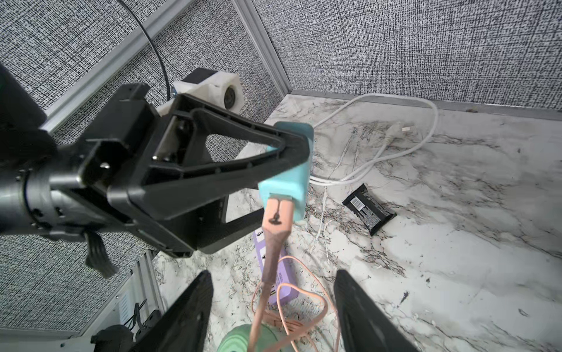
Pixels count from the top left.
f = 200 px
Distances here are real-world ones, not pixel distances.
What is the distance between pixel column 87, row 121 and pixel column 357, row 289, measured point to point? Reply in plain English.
The segment joining pixel column 87, row 121 and pixel column 357, row 289 has a length of 26.5 inches.

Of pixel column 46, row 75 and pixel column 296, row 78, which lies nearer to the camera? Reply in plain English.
Looking at pixel column 46, row 75 and pixel column 296, row 78, the camera sits closer to pixel column 46, row 75.

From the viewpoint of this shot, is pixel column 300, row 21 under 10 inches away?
no

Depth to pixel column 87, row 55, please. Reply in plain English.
The distance from the camera to pixel column 87, row 55 is 18.2 inches.

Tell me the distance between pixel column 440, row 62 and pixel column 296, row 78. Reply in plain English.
Going straight from pixel column 440, row 62 to pixel column 296, row 78 covers 16.7 inches.

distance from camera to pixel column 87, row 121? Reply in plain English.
Pixel column 87, row 121 lies at roughly 19.5 inches from the camera.

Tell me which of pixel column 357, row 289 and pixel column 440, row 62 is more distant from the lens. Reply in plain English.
Comparing pixel column 357, row 289 with pixel column 440, row 62, the object at greater depth is pixel column 440, row 62.

